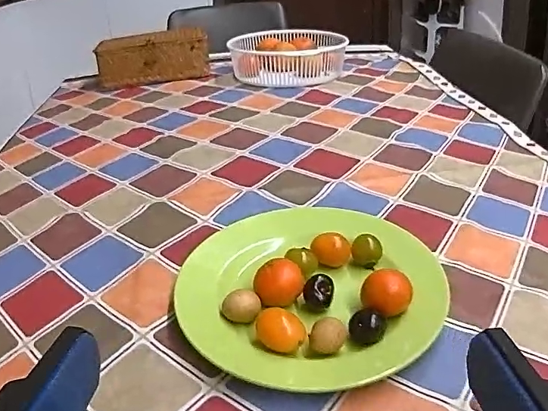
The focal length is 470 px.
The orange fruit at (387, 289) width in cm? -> 3.8 centimetres
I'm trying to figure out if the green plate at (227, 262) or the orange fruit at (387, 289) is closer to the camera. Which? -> the orange fruit
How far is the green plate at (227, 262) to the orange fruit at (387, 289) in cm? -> 14.4 centimetres
